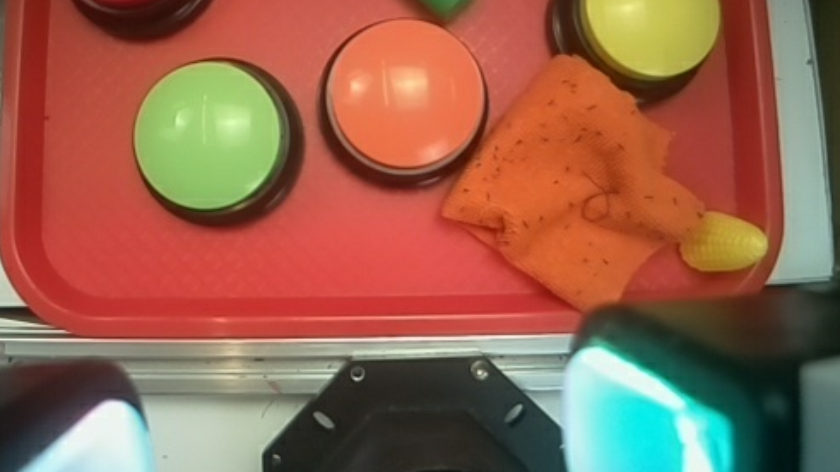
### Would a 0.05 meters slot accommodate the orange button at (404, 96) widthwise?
Nope.

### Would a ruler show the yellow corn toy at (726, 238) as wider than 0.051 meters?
Nope.

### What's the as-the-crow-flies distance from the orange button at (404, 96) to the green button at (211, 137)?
0.094 meters.

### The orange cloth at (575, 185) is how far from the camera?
0.283 meters.

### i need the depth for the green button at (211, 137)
0.269 meters.

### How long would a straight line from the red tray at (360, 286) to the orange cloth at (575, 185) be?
0.122 meters.

